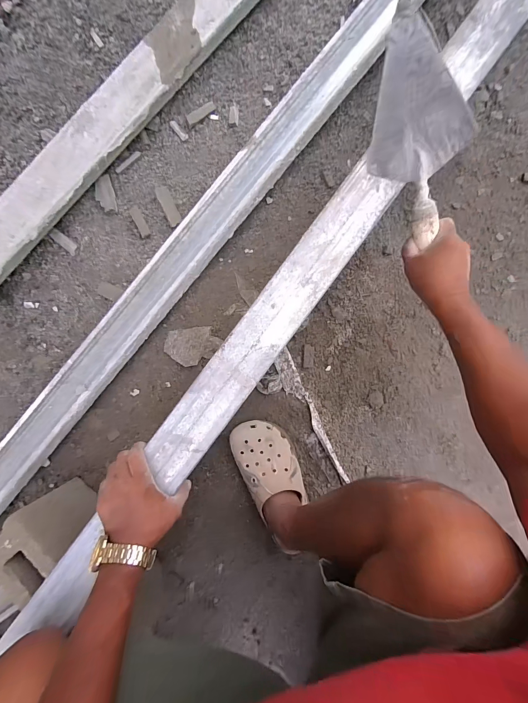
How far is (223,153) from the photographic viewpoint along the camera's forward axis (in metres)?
0.653

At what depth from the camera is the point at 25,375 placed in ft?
2.129

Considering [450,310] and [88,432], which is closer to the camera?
[450,310]

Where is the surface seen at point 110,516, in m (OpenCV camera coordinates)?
(-0.207, 0.223, 0.416)

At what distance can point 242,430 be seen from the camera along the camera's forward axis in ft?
2.026

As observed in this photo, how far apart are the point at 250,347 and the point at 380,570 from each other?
29.8cm

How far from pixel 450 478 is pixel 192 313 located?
63.6 centimetres

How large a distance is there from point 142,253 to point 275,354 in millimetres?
399

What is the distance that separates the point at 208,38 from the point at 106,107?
9.19 inches

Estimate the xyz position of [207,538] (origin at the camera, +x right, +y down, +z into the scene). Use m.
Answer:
(-0.123, 0.409, 0.677)

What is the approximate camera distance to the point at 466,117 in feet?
1.267

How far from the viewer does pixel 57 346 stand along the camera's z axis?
2.212 feet

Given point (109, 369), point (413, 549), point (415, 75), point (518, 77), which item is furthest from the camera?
point (518, 77)

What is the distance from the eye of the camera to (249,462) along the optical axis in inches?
24.19

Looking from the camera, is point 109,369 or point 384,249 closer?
point 109,369

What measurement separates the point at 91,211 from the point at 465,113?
2.177ft

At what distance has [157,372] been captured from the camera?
66.3cm

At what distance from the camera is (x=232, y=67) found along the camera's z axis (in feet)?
2.150

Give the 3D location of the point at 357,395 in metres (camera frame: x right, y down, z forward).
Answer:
(0.200, 0.094, 0.659)

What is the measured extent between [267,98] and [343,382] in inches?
25.01

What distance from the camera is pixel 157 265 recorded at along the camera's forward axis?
617 millimetres

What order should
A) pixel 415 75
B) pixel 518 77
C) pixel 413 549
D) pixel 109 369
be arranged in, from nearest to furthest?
pixel 413 549 → pixel 415 75 → pixel 109 369 → pixel 518 77

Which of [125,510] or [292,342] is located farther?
[292,342]
